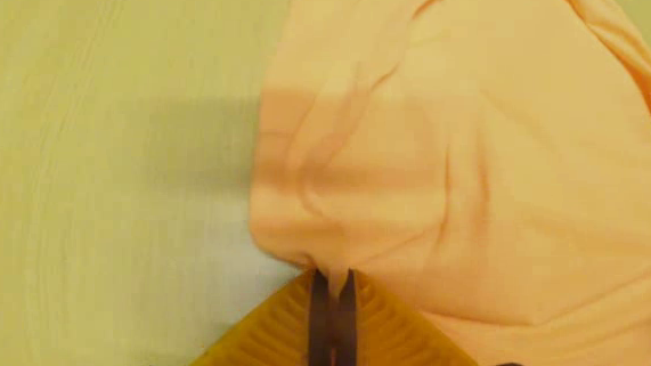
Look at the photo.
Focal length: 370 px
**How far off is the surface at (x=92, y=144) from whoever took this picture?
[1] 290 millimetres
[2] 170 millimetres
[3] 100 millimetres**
2

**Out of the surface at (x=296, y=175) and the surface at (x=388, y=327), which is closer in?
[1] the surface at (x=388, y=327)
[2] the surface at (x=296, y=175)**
1

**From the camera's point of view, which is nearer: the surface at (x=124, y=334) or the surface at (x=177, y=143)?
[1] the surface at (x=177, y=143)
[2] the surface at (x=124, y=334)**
2

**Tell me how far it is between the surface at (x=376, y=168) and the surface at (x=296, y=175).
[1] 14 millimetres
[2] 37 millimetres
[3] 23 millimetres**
2

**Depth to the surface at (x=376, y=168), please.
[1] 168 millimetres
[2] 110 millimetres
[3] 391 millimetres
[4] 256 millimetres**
1

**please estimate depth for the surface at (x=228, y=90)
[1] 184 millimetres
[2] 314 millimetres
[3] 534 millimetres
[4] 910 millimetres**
1

